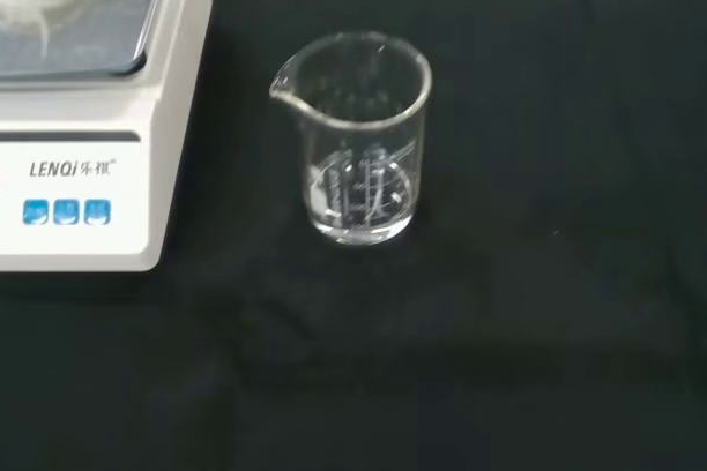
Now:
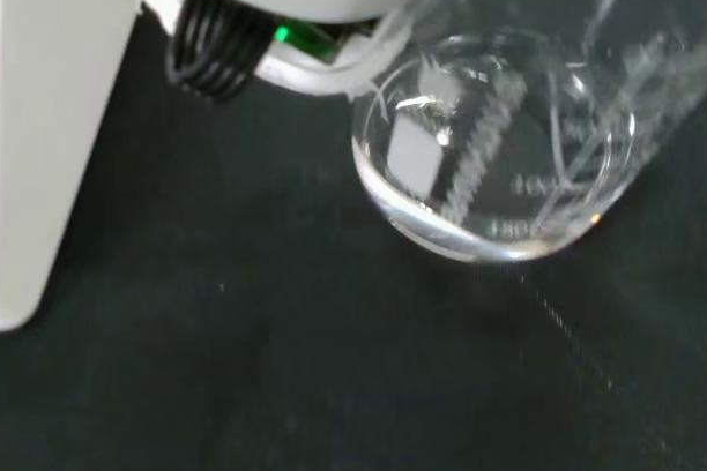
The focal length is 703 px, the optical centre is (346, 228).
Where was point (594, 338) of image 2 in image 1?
[392, 274]
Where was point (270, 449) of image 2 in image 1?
[263, 314]
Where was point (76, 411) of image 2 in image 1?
[180, 301]
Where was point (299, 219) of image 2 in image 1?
[273, 226]
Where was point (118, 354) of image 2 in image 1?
[195, 280]
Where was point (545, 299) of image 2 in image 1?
[375, 259]
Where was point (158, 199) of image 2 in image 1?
[207, 215]
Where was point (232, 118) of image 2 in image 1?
[240, 178]
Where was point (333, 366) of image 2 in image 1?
[288, 284]
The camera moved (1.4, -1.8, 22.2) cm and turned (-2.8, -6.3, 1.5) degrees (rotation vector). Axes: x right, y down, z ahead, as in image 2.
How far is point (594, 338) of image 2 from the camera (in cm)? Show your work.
Same point in image 1: (392, 274)
Lens distortion: small
Corrected for the turn = (392, 274) rotated by (2.8, 6.3, -1.5) degrees = (471, 238)
Parallax in x = 471 - 594 = -123 px
Pixels from centre = 471 - 346 = 125 px
Depth = (focal length * move right - pixels from centre * move ahead) / parallax = (703 * 1.4 - 125 * 22.2) / (-123) = (984.2 - 2775) / (-123) = -1790.8 / (-123) = 14.6 cm
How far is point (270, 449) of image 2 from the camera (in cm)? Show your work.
Same point in image 1: (263, 314)
Lens distortion: small
Corrected for the turn = (263, 314) rotated by (2.8, 6.3, -1.5) degrees = (343, 280)
Parallax in y = 280 - 449 = -169 px
Pixels from centre = 280 - 228 = 52 px
Depth = (focal length * move down - pixels from centre * move ahead) / parallax = (703 * (-1.8) - 52 * 22.2) / (-169) = (-1265.4 - 1154.4) / (-169) = -2419.8 / (-169) = 14.3 cm
